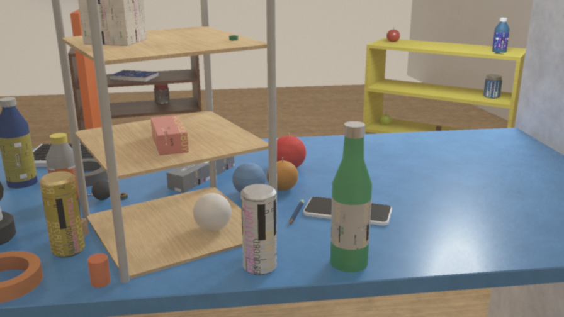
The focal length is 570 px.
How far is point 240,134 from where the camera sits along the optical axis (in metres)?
0.985

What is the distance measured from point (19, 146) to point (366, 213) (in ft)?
2.443

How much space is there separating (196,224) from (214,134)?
0.557ft

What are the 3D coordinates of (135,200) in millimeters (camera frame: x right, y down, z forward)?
(-292, 85, 1135)

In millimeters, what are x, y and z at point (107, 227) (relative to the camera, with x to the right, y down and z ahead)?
(-311, 123, 1016)

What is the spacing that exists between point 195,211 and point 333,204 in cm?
25.3

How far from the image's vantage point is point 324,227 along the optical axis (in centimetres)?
102.4

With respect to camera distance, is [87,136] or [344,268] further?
[87,136]

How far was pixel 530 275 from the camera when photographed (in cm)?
89.2

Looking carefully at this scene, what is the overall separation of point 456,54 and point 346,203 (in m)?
1.909

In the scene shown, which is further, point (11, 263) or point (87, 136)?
point (87, 136)

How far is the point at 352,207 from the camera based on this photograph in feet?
2.768

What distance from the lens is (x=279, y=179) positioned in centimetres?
114.5

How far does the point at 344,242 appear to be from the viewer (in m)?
0.867

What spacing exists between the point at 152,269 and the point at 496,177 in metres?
0.769

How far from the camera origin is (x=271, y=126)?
0.911 m

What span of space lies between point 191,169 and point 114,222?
377 mm

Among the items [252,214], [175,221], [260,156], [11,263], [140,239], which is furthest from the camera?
[260,156]

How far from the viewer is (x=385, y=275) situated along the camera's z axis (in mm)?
874

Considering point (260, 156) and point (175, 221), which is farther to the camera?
point (260, 156)

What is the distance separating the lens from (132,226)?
101.8 centimetres

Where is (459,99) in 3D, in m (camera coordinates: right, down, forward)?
(0.812, -0.272, 2.598)

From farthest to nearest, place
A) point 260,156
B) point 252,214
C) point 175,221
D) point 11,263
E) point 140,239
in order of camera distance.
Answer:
1. point 260,156
2. point 175,221
3. point 140,239
4. point 11,263
5. point 252,214
